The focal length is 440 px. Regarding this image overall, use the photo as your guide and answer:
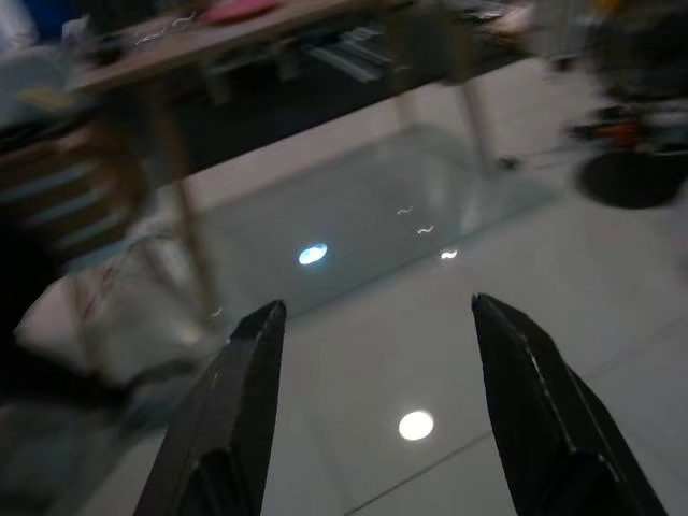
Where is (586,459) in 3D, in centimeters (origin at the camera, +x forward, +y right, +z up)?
(6.6, 3.6, -3.1)

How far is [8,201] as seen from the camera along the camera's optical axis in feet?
2.894

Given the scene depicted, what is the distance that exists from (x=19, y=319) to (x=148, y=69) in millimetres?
590

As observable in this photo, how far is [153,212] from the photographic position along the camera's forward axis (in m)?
1.059

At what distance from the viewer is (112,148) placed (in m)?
1.038

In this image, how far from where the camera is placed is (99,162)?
37.61 inches

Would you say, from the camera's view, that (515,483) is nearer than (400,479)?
Yes

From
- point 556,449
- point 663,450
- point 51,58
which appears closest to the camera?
point 556,449

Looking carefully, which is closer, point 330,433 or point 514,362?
point 514,362

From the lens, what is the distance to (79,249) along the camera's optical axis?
3.171ft

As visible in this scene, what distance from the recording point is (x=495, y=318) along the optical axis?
0.319 feet

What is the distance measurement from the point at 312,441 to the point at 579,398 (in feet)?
3.203

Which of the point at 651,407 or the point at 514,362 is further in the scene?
the point at 651,407

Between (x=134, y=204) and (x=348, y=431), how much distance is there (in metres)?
0.733

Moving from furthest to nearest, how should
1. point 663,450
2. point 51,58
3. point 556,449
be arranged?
point 51,58 > point 663,450 > point 556,449

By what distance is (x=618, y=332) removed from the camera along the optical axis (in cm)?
99.5

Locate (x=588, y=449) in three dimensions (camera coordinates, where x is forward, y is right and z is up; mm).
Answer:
(66, 36, -29)

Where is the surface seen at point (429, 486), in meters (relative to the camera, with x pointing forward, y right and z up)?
(0.849, 0.156, -0.445)

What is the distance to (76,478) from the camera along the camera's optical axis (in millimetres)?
1024

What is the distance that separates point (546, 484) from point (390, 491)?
0.891m

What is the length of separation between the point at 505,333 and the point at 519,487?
1.13 inches

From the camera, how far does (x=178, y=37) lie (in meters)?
1.076

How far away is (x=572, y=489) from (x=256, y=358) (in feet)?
0.191
